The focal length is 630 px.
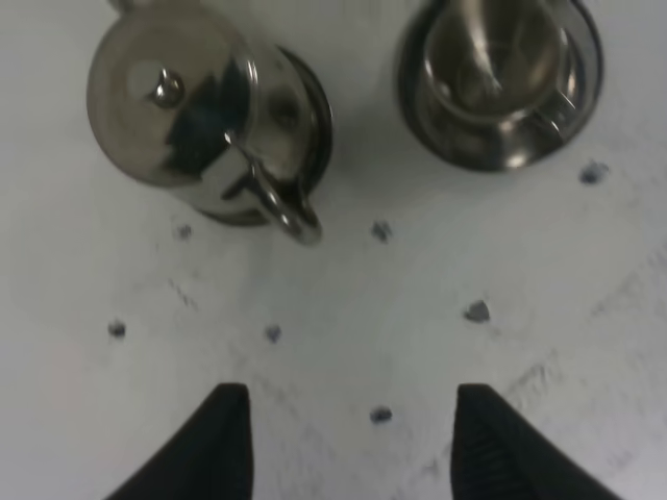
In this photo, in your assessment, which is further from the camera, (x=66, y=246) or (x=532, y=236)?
(x=66, y=246)

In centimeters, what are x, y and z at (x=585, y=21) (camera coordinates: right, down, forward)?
(11.1, -10.5, 28.7)

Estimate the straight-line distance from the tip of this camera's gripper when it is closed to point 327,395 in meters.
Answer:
0.207

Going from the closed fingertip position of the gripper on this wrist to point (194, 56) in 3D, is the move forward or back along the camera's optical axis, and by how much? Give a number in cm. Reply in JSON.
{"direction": "forward", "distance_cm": 11.5}

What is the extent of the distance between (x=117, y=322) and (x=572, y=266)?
0.799 ft

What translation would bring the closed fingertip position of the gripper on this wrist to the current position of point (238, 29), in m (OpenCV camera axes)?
(-0.043, -0.118, 0.124)

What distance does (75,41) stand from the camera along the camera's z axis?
1.199 feet

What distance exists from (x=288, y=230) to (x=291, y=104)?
62 millimetres

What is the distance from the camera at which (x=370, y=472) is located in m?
0.319

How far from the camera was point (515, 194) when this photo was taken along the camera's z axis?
0.305 m

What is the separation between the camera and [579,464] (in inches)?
11.62

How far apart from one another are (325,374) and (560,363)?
0.115 metres

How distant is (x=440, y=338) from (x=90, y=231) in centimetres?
20.6

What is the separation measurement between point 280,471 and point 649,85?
25.9 cm

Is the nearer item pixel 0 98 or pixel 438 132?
pixel 438 132

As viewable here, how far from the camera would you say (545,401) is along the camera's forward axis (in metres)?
0.299

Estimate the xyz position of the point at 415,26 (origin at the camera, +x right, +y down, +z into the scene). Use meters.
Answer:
(0.038, -0.113, 0.316)

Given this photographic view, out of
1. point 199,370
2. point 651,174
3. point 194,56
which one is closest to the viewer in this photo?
point 194,56

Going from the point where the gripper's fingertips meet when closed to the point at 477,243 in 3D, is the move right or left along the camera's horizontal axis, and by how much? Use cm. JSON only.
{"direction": "right", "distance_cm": 6.4}

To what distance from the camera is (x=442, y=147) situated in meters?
0.310

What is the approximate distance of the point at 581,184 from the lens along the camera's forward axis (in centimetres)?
29.7

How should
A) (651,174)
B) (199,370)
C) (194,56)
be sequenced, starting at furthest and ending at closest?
(199,370) → (651,174) → (194,56)

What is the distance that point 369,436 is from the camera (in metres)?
0.320

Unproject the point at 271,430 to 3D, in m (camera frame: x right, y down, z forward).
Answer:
(-0.035, 0.092, 0.333)

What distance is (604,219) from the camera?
0.965ft

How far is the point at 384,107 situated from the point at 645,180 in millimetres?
127

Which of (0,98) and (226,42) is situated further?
(0,98)
